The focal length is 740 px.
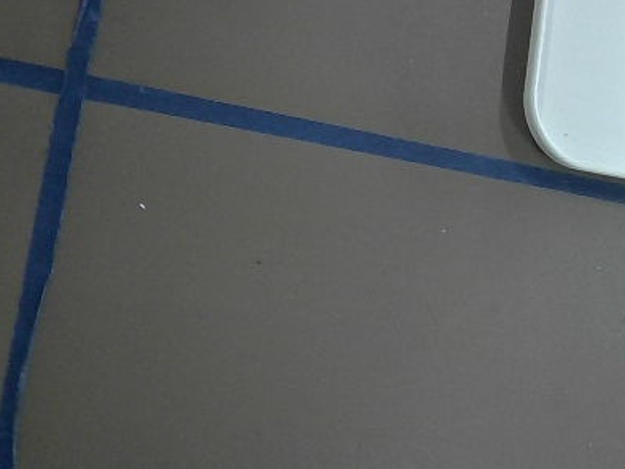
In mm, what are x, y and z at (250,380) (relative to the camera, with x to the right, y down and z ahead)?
(-26, 61, 316)

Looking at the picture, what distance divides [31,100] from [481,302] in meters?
0.213

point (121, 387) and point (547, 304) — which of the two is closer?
point (121, 387)

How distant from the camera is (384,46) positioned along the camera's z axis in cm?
33.2

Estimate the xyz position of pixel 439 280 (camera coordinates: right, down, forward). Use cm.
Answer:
(5.9, 2.1, 34.1)

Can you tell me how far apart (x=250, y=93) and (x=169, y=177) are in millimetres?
49

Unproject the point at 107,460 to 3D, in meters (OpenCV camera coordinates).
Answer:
(-0.080, 0.088, 0.300)

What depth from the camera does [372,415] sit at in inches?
13.09

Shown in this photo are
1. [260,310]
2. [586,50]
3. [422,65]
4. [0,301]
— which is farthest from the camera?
[586,50]

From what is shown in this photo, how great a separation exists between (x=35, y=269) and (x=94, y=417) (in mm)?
62

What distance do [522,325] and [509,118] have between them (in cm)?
10.0

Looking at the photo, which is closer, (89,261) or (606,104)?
(89,261)

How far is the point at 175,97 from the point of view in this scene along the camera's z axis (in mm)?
306

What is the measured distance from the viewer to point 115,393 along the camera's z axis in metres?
0.301

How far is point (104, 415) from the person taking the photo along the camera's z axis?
0.300 m

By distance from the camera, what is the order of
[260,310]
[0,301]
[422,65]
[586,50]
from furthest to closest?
1. [586,50]
2. [422,65]
3. [260,310]
4. [0,301]

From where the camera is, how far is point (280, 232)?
0.319 m

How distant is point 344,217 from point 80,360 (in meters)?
0.122

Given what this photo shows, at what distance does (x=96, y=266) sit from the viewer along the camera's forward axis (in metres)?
0.298

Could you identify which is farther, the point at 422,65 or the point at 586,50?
the point at 586,50

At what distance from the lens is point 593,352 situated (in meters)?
0.367

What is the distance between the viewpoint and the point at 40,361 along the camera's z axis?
29.3cm

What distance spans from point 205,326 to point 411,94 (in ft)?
0.452
